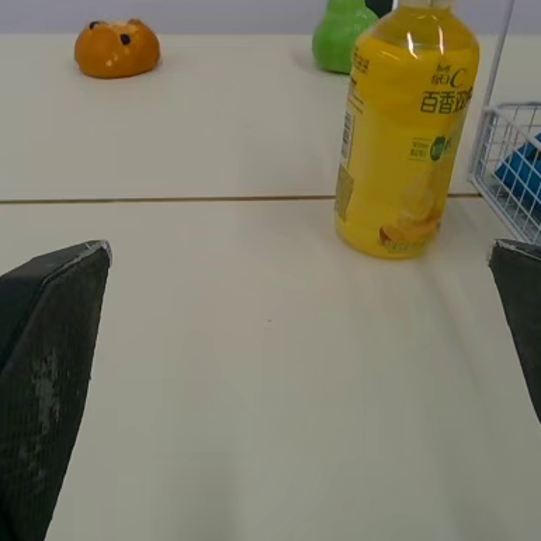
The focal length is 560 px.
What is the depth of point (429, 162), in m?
0.276
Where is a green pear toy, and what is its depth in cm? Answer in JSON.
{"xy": [347, 18], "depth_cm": 54.8}
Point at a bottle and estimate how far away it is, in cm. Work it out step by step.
Location: (413, 72)
Endpoints: (348, 90), (463, 115)
Span in the image = √((463 − 348)² + (115 − 90)²) = 118 px
True span ≈ 5.7 cm
Depth = focal length × true span ÷ span in the image = 560 × 5.7 ÷ 118 = 27.1 cm
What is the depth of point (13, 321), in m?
0.067
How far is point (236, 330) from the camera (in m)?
0.261
